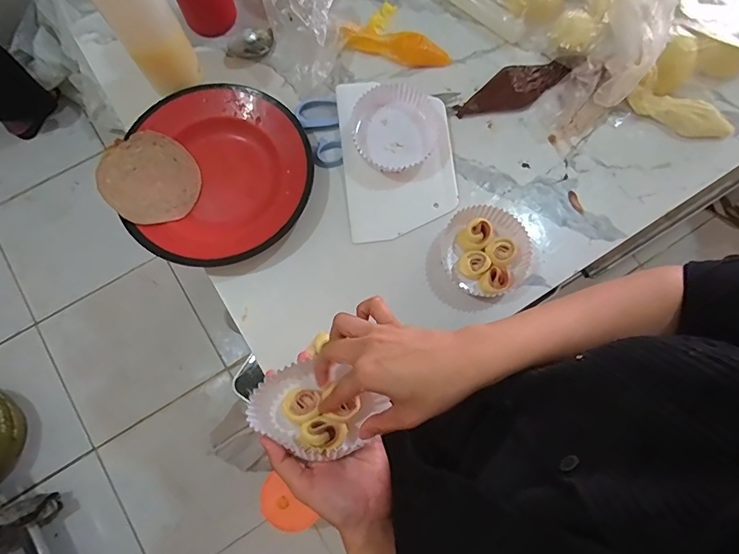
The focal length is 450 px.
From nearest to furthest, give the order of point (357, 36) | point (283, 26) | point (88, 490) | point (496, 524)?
point (496, 524) < point (283, 26) < point (357, 36) < point (88, 490)

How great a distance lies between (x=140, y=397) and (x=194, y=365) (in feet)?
0.58

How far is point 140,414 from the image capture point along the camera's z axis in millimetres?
1294

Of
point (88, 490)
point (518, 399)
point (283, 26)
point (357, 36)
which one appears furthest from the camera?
point (88, 490)

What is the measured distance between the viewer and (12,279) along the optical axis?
1366 millimetres

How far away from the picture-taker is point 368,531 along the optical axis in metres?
0.35

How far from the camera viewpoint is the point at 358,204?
0.51 meters

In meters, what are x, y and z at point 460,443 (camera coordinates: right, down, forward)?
(0.060, 0.111, 0.299)

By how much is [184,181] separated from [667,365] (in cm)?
48.7

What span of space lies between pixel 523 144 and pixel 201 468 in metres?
1.24

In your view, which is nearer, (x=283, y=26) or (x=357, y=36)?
(x=283, y=26)

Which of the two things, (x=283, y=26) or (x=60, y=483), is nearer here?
(x=283, y=26)

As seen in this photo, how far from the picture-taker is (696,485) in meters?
0.18

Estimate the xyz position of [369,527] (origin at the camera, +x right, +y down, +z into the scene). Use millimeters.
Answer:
(0, 194, 347)

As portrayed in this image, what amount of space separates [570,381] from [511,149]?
34.7 cm

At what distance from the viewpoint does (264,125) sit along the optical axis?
20.38 inches

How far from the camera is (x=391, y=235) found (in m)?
0.51

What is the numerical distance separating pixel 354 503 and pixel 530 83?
0.49 m

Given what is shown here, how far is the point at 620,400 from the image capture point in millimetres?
237

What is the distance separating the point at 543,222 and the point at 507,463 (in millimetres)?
336

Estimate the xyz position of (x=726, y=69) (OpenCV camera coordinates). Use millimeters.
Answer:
(424, -247, 532)

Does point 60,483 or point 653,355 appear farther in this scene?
point 60,483

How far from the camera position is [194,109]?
0.52 meters
